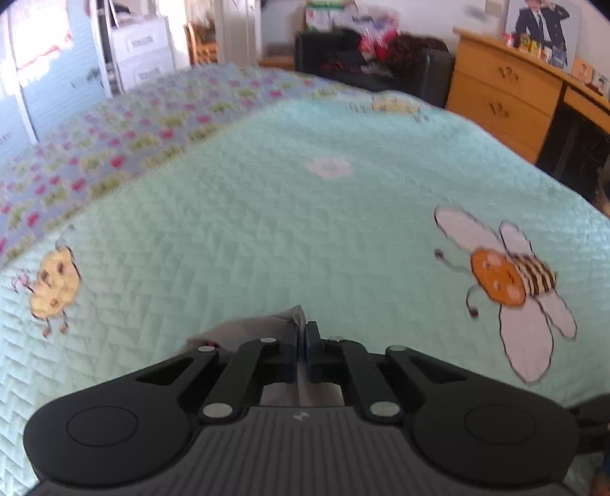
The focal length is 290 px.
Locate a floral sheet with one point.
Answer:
[114, 145]

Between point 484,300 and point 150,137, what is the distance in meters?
0.52

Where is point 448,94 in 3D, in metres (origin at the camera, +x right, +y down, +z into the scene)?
(0.576, -0.639, 0.855)

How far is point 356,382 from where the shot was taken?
0.07m

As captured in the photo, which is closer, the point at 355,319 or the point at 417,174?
the point at 355,319

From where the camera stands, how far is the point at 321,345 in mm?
109

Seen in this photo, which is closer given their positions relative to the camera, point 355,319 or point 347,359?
point 347,359

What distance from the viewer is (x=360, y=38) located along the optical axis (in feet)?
3.63

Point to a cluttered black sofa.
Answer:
(374, 73)

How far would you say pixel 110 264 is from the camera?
22.0 cm

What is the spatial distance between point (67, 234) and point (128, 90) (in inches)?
31.07

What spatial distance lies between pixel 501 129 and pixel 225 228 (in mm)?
1069

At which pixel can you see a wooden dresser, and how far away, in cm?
(503,103), 70.8 cm

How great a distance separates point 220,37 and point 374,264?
2.84 m

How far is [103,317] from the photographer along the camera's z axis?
0.606 feet

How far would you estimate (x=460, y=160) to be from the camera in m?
0.33

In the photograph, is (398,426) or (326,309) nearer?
(398,426)

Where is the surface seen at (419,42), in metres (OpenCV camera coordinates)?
(0.544, -0.979, 0.924)

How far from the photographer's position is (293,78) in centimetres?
59.7

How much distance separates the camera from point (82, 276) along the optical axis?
212 mm
